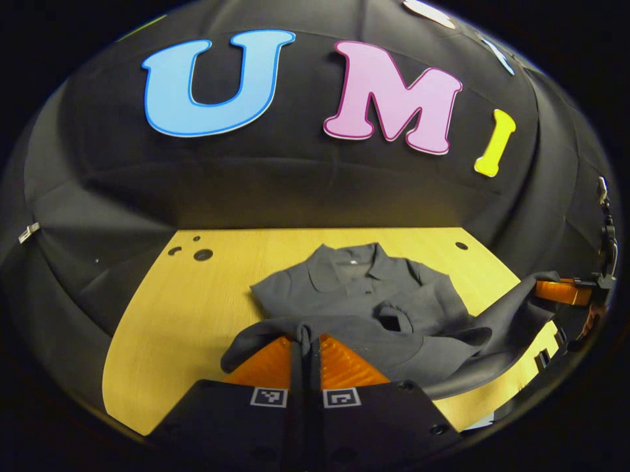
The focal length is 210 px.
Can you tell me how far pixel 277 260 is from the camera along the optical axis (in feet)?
1.694

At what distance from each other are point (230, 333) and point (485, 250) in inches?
35.75

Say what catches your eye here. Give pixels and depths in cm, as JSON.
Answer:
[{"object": "bench", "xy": [176, 308], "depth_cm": 33.5}, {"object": "garment", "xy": [347, 298], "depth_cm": 39.4}]

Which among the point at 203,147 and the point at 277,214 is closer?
the point at 203,147

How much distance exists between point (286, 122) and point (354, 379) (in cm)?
47.2

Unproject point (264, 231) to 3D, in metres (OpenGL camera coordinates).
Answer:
(-0.154, 0.015, -0.625)

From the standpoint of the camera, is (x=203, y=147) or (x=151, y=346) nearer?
(x=151, y=346)

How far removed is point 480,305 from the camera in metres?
0.396

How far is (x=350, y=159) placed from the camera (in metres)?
0.476

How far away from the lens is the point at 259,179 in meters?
0.483

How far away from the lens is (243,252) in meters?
0.530

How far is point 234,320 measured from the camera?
0.340 metres

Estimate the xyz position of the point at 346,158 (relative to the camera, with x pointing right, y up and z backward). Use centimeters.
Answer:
(7.8, 21.2, -47.4)

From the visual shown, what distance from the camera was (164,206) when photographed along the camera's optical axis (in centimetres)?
47.5

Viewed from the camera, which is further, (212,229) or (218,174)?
(212,229)

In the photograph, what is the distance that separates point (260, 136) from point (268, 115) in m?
0.057

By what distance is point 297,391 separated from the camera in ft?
0.227

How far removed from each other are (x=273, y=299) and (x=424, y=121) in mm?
581
